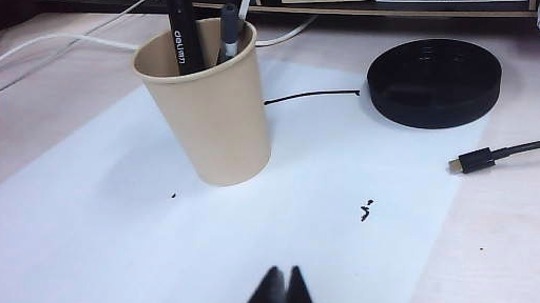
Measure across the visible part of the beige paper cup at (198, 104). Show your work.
Real size: about 6.1 cm
Edges: (160, 109), (261, 96)
Apparent size = sqrt((261 - 160)^2 + (109 - 96)^2) = 102 px
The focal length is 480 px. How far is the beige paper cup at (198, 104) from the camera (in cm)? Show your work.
Depth = focal length * real size / apparent size = 480 * 6.1 / 102 = 28.7 cm
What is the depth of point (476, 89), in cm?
35.6
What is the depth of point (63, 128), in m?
0.41
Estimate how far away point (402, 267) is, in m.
0.25
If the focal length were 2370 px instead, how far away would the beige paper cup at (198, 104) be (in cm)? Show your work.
Depth = focal length * real size / apparent size = 2370 * 6.1 / 102 = 141.7 cm
